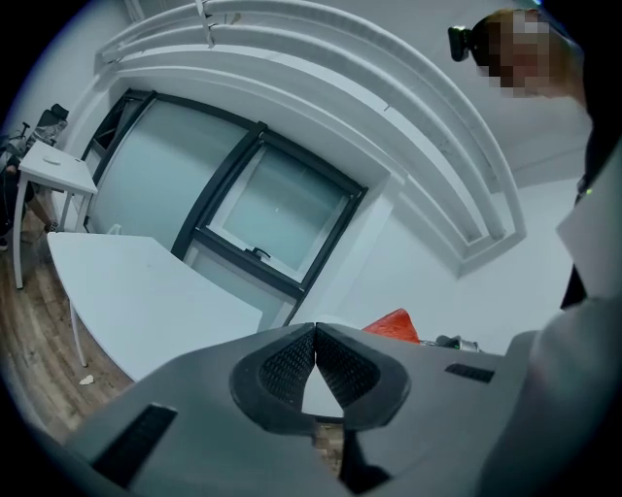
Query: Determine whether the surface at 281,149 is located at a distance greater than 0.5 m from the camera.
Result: yes
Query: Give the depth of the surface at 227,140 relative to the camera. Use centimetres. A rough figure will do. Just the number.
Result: 88
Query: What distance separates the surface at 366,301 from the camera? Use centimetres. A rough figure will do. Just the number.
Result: 76
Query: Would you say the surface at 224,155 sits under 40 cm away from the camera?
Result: no
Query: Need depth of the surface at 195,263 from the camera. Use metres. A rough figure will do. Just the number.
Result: 0.89
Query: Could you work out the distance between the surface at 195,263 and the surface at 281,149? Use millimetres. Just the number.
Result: 1003
